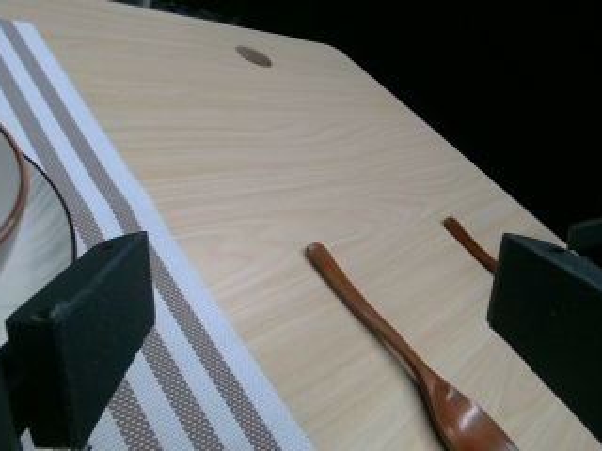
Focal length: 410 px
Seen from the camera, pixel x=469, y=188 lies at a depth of 20.5 inches.
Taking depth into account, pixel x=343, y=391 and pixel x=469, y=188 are 14.9 inches apart.
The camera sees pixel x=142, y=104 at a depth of 12.9 inches.
